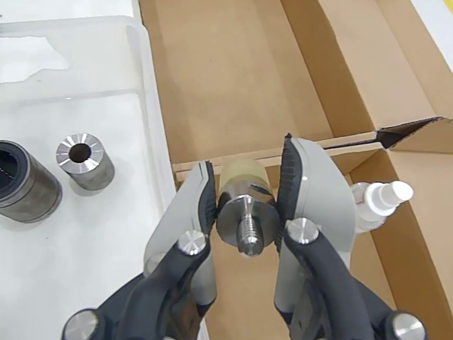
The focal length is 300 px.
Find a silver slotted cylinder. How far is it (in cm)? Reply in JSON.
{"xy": [82, 158], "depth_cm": 27.0}
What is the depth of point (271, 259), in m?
0.307
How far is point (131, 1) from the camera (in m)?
0.395
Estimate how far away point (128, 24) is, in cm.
26.2
